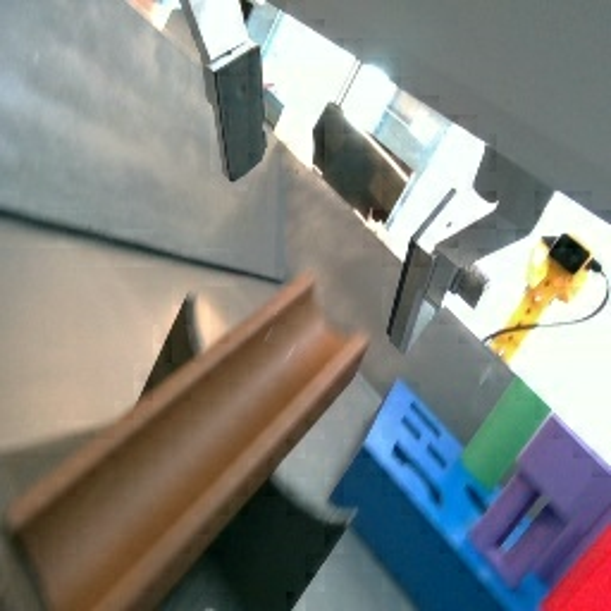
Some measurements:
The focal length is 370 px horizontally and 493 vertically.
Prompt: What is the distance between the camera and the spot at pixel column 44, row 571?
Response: 12.7 centimetres or so.

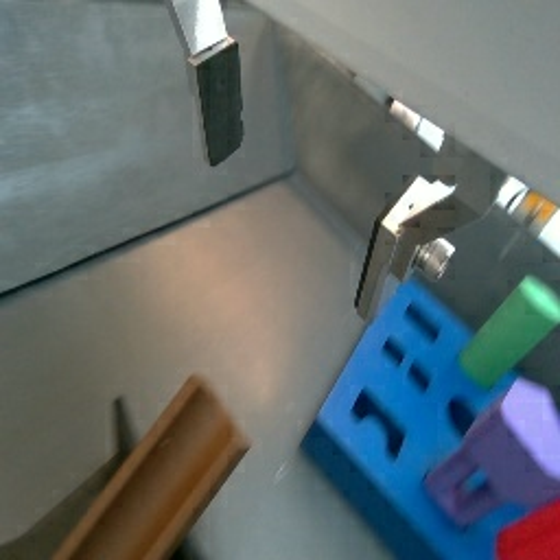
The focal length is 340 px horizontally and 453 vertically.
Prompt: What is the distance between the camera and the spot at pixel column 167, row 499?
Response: 21.1 centimetres or so.

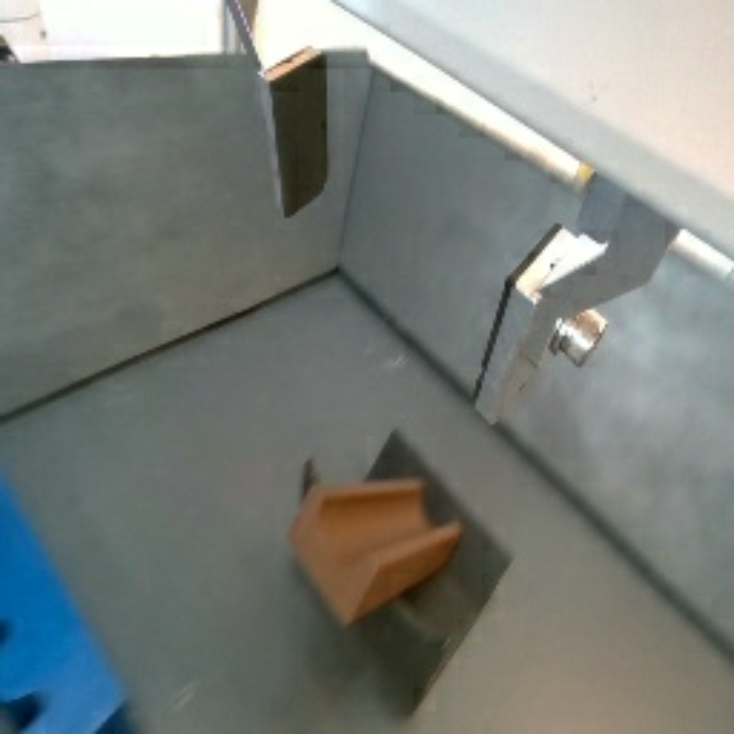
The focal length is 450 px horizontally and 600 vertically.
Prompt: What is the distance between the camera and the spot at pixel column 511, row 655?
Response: 32.2 centimetres or so.

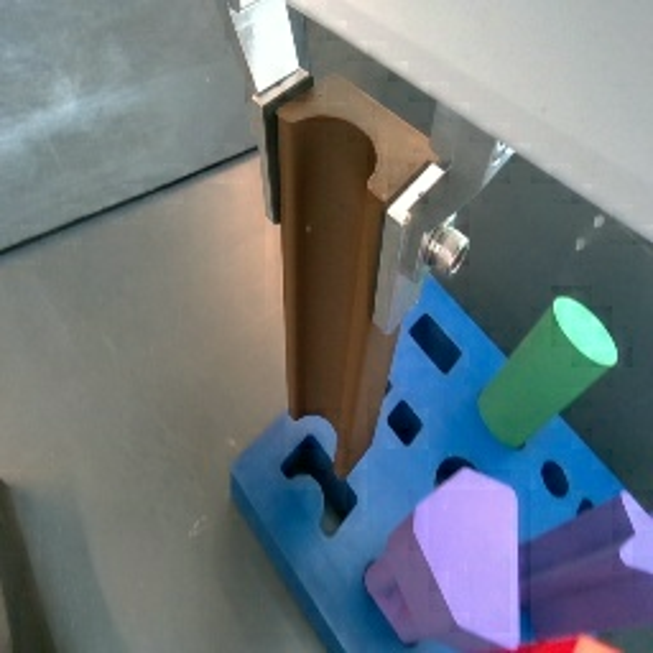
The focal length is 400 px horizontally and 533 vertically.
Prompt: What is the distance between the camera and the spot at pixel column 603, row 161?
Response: 6.4 centimetres or so.

